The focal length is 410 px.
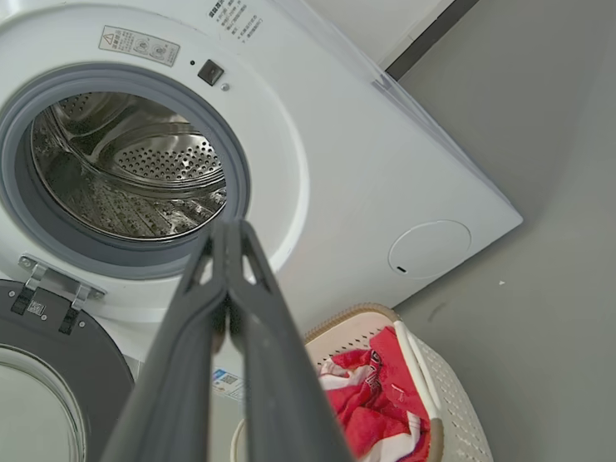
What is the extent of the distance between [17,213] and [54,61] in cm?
24.4

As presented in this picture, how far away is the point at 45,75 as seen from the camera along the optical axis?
0.401 meters

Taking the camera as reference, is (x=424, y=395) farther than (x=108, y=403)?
No

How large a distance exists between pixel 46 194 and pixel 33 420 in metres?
0.318

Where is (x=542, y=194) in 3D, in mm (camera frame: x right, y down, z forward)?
(330, -55, 661)

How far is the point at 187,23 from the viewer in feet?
1.241

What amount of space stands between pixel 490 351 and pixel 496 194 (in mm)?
208

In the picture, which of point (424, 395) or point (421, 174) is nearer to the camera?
point (424, 395)

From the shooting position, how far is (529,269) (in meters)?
0.622

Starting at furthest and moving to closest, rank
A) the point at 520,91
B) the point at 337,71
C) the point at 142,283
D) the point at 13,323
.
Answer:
the point at 520,91
the point at 142,283
the point at 13,323
the point at 337,71

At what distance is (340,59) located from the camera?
16.90 inches

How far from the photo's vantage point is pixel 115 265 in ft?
1.970

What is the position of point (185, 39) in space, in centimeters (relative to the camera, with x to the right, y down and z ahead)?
(-12.6, -20.1, 40.3)

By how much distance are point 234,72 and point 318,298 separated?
1.227ft

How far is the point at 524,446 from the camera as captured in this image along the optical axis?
0.523 metres

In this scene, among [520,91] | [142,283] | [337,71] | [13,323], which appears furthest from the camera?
[520,91]

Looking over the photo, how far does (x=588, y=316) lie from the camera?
0.543 metres

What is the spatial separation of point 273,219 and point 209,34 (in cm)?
26.2

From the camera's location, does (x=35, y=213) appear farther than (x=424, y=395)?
Yes

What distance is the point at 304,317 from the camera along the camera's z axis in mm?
691

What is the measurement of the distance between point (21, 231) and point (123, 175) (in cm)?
40.4

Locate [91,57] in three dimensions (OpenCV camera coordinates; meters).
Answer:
(-0.231, -0.188, 0.398)

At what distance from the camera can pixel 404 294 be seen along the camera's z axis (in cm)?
68.8
